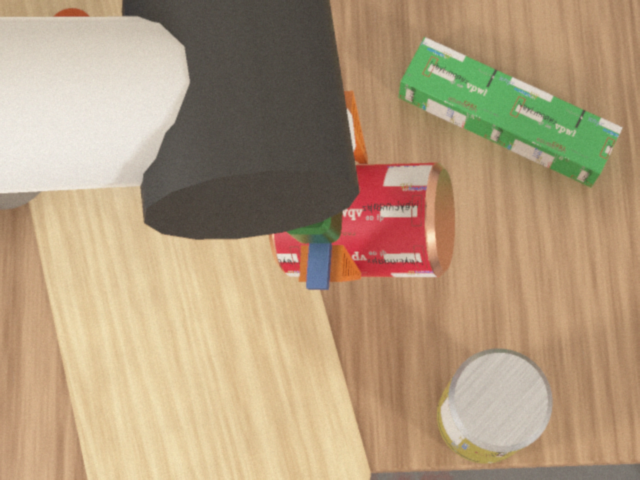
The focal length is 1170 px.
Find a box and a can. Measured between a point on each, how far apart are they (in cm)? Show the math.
Box: at (508, 112), depth ≈ 96.3 cm
Can: at (494, 406), depth ≈ 82.8 cm
Offset across the image ≈ 22.5 cm
Depth offset = 96.3 - 82.8 = 13.5 cm
Distance = √(offset across the image² + depth offset²) = √(22.5² + 13.5²) = 26.2 cm
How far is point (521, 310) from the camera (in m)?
0.96
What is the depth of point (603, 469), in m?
1.84
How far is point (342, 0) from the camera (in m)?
1.03
